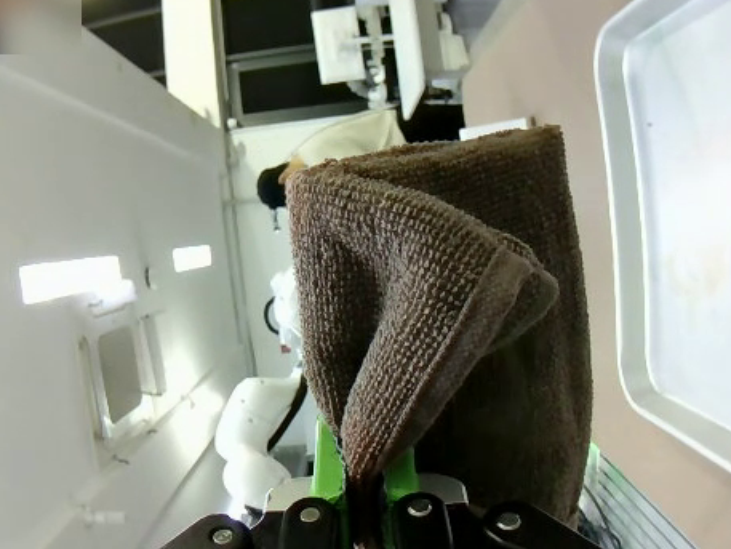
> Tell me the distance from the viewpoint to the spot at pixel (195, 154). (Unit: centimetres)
Maybe 522.3 centimetres.
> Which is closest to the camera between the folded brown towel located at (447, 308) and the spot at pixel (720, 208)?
The folded brown towel located at (447, 308) is closest.
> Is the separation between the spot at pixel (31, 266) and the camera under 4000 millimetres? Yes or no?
Yes.
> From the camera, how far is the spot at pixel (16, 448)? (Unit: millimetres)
About 2075 millimetres.
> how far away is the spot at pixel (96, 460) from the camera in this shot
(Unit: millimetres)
Approximately 2739 millimetres.
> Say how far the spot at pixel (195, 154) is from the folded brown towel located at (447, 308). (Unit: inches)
Straight line: 215.5 inches.
